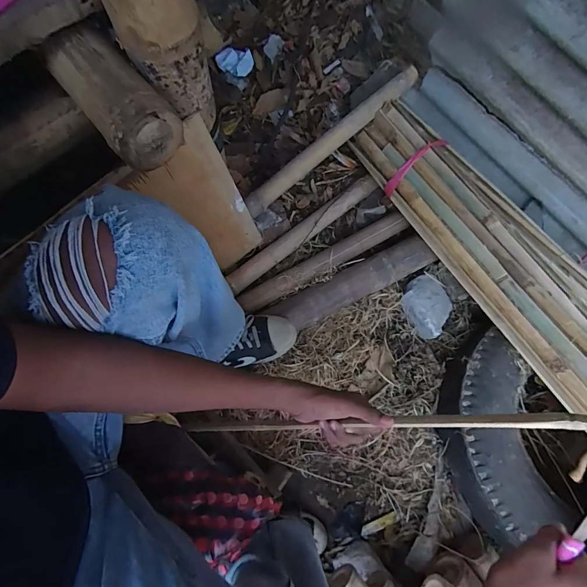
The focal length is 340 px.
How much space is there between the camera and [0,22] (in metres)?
0.309

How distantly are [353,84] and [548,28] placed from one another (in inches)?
18.37

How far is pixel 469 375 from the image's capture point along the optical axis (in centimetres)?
69.5

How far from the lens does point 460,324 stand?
2.782ft

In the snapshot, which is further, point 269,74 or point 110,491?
point 269,74

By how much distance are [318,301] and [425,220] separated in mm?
297

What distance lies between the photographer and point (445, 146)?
30.84 inches

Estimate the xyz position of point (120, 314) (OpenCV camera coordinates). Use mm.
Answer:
(-159, 19, 313)

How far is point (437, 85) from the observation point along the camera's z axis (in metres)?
0.798

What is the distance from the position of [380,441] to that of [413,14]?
1226 millimetres

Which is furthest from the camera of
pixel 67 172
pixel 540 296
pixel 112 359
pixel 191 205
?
pixel 540 296

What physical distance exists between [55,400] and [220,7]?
1051mm

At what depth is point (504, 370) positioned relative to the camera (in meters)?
0.678

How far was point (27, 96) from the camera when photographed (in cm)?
37.6

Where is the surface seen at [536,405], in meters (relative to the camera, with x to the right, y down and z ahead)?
(0.569, 0.262, 0.800)

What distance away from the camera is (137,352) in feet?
1.110

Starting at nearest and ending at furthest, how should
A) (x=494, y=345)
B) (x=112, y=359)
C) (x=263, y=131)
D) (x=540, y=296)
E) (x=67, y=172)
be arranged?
(x=112, y=359)
(x=67, y=172)
(x=540, y=296)
(x=494, y=345)
(x=263, y=131)

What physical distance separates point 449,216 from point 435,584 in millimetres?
657

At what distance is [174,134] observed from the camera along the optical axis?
38.4 centimetres

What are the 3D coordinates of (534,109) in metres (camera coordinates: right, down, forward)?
(0.485, -0.371, 0.688)

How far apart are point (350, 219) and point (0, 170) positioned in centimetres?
70.3

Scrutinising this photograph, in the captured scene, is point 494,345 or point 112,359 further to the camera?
point 494,345

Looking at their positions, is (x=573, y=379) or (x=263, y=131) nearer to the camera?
(x=573, y=379)
